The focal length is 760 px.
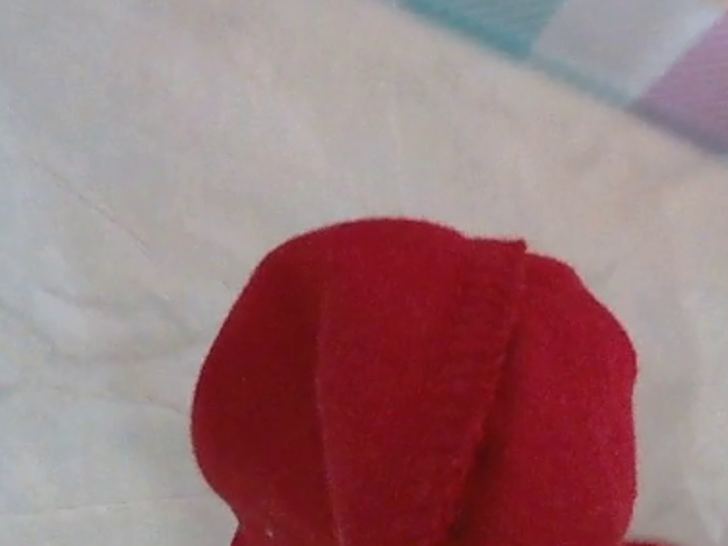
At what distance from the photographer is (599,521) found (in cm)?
6.9

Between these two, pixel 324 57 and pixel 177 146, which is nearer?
pixel 177 146

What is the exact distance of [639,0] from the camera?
1.524 feet

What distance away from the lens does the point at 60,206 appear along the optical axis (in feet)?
1.15

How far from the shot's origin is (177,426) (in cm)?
32.3

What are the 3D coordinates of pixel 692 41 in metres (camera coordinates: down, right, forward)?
(-0.148, 0.210, 0.480)

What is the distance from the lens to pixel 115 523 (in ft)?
0.98

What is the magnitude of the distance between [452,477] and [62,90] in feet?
1.17

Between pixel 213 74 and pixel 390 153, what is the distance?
0.324ft

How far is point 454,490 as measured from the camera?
66 mm

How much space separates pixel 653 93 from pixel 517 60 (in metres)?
0.10

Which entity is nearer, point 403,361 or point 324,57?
point 403,361

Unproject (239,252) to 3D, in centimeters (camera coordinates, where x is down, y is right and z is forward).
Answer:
(-0.9, -5.8, 36.7)

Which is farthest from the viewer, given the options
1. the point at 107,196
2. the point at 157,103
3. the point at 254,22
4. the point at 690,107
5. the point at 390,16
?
the point at 690,107

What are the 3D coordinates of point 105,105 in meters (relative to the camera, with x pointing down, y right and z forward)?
(-0.078, -0.121, 0.378)

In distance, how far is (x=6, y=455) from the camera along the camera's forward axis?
29.7 centimetres

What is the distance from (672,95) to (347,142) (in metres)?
0.25

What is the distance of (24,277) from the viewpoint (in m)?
0.33

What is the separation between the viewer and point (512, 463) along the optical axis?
0.226 ft

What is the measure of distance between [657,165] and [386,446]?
475mm

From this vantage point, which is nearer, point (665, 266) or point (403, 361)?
point (403, 361)

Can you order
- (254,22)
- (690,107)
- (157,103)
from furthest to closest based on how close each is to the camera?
1. (690,107)
2. (254,22)
3. (157,103)

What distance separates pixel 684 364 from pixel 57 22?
14.92 inches
